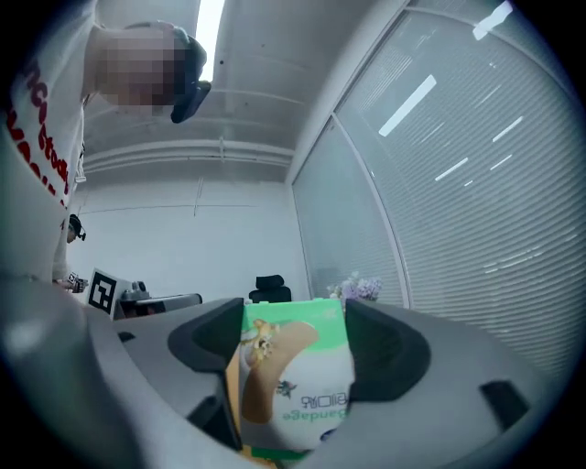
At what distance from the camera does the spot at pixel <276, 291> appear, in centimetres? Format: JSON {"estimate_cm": 143.6}
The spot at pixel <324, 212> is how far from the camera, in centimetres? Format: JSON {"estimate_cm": 114.7}
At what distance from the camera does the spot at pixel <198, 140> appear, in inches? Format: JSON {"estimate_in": 48.1}
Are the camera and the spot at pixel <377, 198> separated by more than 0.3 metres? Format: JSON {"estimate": true}
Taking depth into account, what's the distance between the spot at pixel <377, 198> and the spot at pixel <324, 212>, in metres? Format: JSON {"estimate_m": 0.518}
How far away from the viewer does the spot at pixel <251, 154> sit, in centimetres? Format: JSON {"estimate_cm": 156.5}
